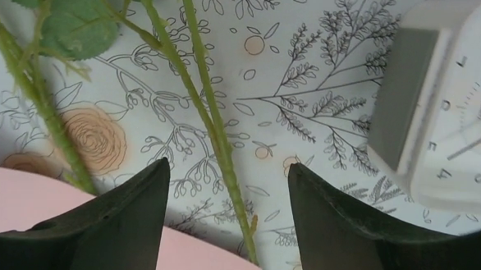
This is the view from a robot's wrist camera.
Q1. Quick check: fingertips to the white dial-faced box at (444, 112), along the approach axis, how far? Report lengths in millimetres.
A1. Roughly 8 millimetres.

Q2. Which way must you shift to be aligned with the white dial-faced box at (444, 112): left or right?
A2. right

